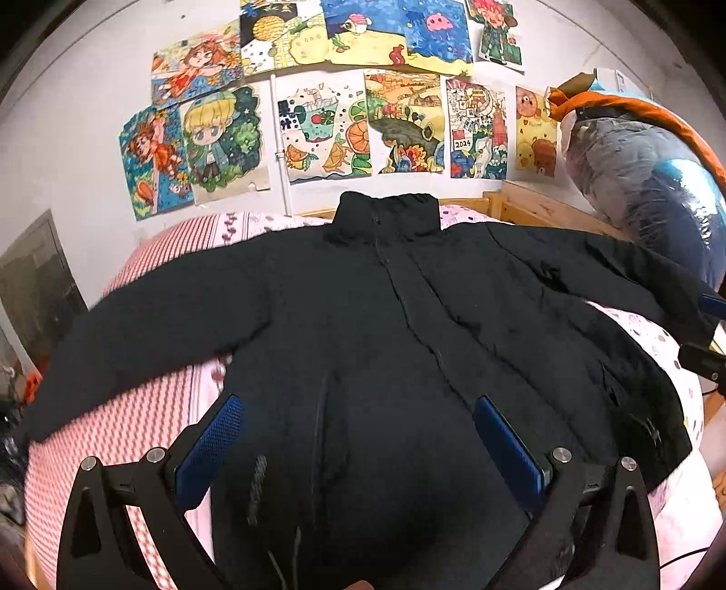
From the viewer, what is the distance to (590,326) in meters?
0.29

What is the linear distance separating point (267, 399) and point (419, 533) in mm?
188

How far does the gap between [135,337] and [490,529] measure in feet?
1.31

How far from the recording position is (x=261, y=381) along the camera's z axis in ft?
0.92

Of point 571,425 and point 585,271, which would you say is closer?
point 571,425

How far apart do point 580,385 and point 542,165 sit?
3.531ft

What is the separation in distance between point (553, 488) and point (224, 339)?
0.34 m

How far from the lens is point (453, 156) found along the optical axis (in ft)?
2.64

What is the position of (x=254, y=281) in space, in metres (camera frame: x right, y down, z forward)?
(-0.154, -0.052, 0.396)

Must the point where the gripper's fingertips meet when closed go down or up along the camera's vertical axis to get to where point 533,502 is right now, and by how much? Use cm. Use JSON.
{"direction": "down", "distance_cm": 2.0}

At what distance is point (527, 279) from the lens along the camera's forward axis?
41.1 centimetres

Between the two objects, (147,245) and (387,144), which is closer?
(147,245)

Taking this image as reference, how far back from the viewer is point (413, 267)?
1.601ft

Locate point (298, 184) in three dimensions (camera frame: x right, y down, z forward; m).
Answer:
(-0.181, -0.401, 0.776)

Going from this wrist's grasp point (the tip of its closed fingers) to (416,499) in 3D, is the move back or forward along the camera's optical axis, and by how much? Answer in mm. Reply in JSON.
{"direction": "forward", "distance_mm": 49}

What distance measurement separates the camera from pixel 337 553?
0.15m

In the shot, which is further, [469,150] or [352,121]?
[469,150]

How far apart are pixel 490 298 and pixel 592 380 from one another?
0.657 feet

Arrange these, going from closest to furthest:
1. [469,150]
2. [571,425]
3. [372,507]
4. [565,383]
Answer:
1. [372,507]
2. [571,425]
3. [565,383]
4. [469,150]

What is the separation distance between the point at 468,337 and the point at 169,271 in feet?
1.39

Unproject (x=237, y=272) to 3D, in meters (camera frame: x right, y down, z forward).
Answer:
(-0.183, -0.066, 0.398)

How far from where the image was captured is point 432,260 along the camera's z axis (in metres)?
0.50

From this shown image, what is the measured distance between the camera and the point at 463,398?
0.824 ft

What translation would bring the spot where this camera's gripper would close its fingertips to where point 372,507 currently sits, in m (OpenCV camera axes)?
(0.011, 0.111, 0.048)

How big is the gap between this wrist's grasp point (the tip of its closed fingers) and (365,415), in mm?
130

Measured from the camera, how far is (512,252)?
0.46 meters

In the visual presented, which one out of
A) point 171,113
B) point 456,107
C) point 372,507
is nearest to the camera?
point 372,507
